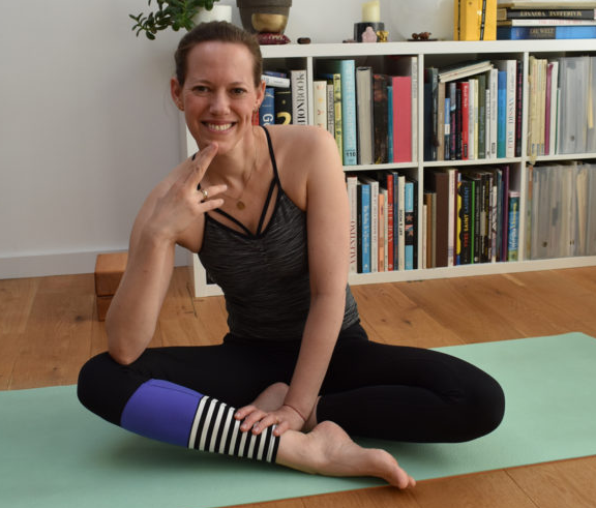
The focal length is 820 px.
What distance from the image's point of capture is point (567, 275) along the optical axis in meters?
2.96

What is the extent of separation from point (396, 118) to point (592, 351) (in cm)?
112

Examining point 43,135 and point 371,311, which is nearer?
point 371,311

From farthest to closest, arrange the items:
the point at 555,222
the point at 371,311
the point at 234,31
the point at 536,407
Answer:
the point at 555,222, the point at 371,311, the point at 536,407, the point at 234,31

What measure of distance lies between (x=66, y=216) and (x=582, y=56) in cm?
201

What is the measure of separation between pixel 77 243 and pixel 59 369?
1.12 metres

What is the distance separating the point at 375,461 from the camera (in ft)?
4.70

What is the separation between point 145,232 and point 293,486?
1.72ft

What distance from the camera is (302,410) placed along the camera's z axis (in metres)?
1.53

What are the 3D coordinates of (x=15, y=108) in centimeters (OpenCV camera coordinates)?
(-104, -53, 301)

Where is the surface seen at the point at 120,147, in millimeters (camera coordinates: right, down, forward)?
(-672, -404, 3119)

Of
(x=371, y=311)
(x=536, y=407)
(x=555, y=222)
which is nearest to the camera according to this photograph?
(x=536, y=407)

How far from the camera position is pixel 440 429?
1.49 meters

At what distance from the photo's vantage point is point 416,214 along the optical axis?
2.94 metres

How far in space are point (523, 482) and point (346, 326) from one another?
46 cm

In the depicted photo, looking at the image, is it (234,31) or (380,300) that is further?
(380,300)

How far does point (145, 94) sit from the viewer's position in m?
3.09

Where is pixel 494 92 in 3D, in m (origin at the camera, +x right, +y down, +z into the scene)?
(0.69, -0.57, 2.91)

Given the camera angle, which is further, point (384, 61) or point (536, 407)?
point (384, 61)

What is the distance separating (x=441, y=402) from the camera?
1.48m

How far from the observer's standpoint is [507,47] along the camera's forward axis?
113 inches

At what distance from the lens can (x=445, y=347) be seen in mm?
2236

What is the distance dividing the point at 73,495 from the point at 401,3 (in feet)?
7.23
